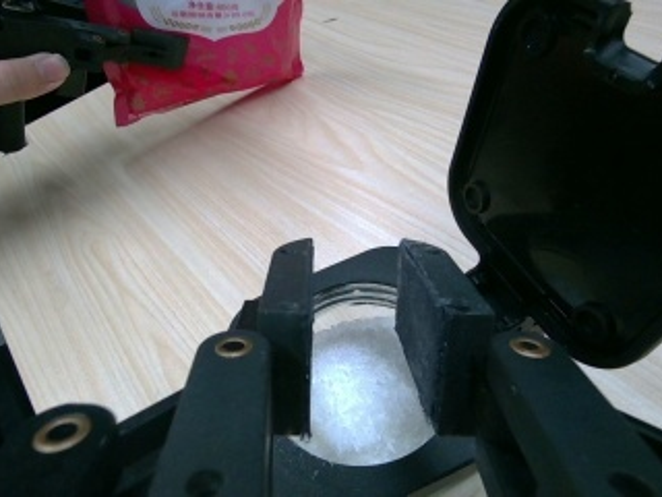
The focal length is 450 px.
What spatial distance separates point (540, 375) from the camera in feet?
0.213

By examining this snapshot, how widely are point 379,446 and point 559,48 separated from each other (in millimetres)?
106

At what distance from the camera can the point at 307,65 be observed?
1.334ft

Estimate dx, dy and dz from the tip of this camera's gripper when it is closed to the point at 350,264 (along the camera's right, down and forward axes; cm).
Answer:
(0.1, -0.3, 4.4)

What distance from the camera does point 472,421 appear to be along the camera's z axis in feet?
0.259

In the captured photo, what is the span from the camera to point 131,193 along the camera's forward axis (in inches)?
13.06

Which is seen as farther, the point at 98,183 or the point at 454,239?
the point at 98,183

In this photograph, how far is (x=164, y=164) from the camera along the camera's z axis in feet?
1.137

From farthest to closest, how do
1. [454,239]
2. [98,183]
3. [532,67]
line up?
[98,183] > [454,239] > [532,67]

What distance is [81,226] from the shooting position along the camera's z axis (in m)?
0.317

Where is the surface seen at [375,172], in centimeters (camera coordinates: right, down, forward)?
(3.0, -5.1, 30.5)

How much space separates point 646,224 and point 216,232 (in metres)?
0.245

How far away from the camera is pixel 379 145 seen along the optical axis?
0.322 m

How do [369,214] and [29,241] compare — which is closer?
[369,214]

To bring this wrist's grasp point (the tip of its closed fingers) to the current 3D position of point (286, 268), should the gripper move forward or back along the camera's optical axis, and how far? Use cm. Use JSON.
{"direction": "back", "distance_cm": 1.9}

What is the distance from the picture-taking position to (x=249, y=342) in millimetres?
73

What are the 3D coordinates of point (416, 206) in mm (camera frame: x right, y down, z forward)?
(53, -26, 282)

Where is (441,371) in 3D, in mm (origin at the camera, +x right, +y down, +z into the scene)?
(19, 21, 77)

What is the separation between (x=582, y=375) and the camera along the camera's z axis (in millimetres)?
65

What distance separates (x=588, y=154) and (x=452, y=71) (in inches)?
11.69

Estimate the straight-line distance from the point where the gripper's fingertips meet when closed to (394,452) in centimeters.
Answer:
4.7

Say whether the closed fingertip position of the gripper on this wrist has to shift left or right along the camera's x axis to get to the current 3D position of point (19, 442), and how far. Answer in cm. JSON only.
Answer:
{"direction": "left", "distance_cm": 4.4}

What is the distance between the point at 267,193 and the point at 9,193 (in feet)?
0.734

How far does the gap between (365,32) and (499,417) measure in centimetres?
43.0

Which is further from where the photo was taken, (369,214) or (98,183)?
(98,183)

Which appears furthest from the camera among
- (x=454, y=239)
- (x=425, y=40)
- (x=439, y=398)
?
(x=425, y=40)

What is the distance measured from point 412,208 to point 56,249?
24.6cm
